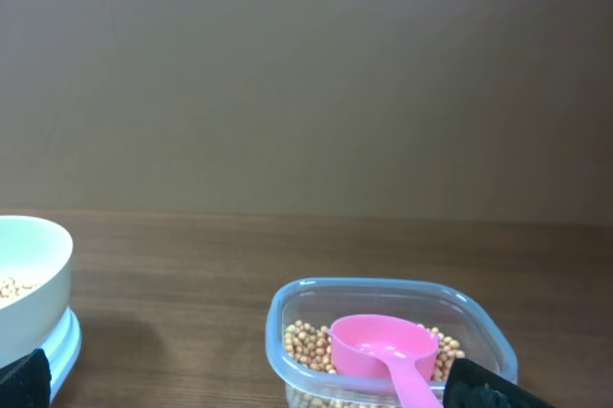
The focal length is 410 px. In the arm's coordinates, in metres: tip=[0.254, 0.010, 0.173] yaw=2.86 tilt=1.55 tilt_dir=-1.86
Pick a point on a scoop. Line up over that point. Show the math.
Scoop: pixel (363, 358)
Where the gripper would land: below the picture
Gap right in the picture ≈ 0.076 m
Gap up in the picture ≈ 0.137 m
Picture right, in the arm's axes = (cos(yaw), sin(yaw)) = (cos(2.86), sin(2.86)) = (-0.961, 0.278)
Picture up, in the arm's axes = (-sin(yaw), cos(yaw)) = (-0.278, -0.961)
Move = gap right × picture right + gap up × picture up = 0.076 × (-0.961, 0.278) + 0.137 × (-0.278, -0.961) = (-0.111, -0.111) m
Goal = tip + move = (0.254, 0.010) + (-0.111, -0.111) = (0.143, -0.101) m
Distance to move = √((-0.111)² + (-0.111)²) = 0.157 m
Lined up to begin with (within 0.02 m)? 0.157 ≥ 0.02, so no
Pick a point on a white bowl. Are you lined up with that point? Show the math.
White bowl: pixel (18, 246)
Where the gripper would land: below the picture
Gap right in the picture ≈ -0.215 m
Gap up in the picture ≈ 0.264 m
Picture right, in the arm's axes = (cos(yaw), sin(yaw)) = (cos(2.86), sin(2.86)) = (-0.961, 0.278)
Picture up, in the arm's axes = (-sin(yaw), cos(yaw)) = (-0.278, -0.961)
Move = gap right × picture right + gap up × picture up = -0.215 × (-0.961, 0.278) + 0.264 × (-0.278, -0.961) = (0.133, -0.313) m
Goal = tip + move = (0.254, 0.010) + (0.133, -0.313) = (0.387, -0.303) m
Distance to move = √(0.133² + (-0.313)²) = 0.340 m
Lined up (within 0.02 m)? 0.340 ≥ 0.02, so no
